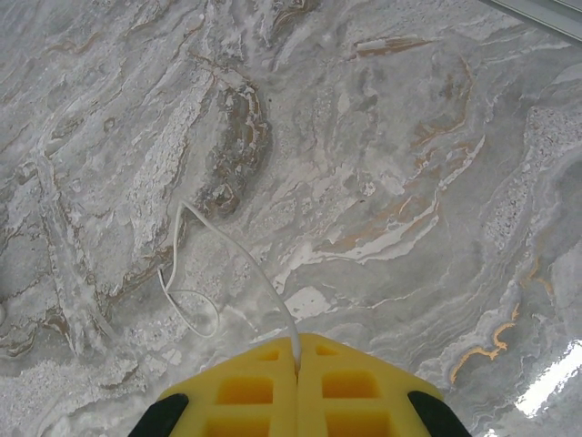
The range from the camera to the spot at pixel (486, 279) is 207mm.
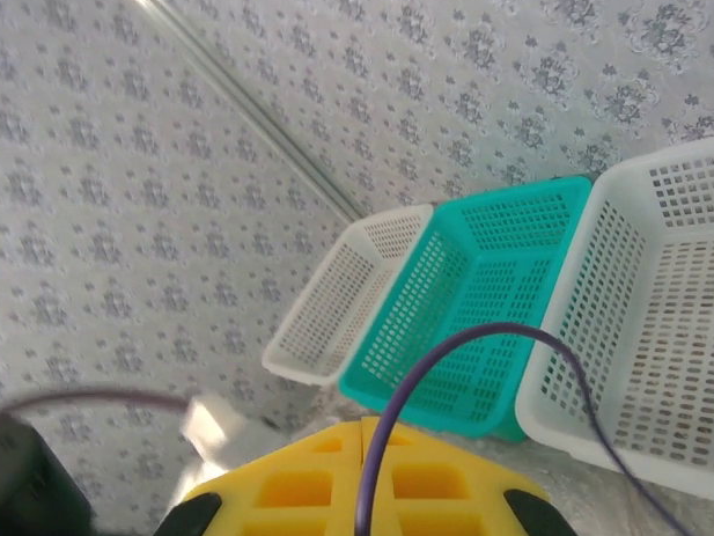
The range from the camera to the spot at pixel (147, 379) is 708mm.
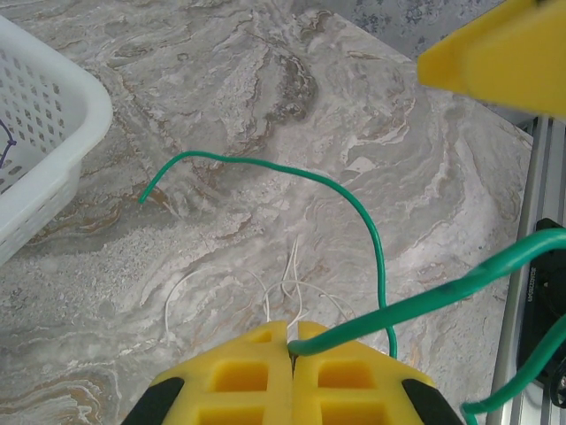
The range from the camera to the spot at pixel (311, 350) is 70mm.
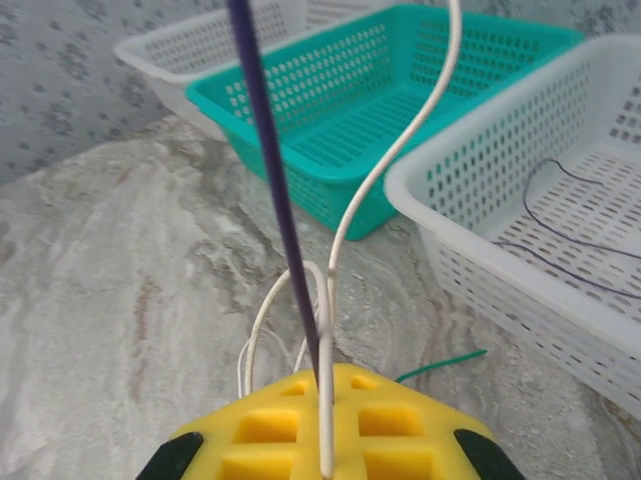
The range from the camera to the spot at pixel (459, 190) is 307mm.
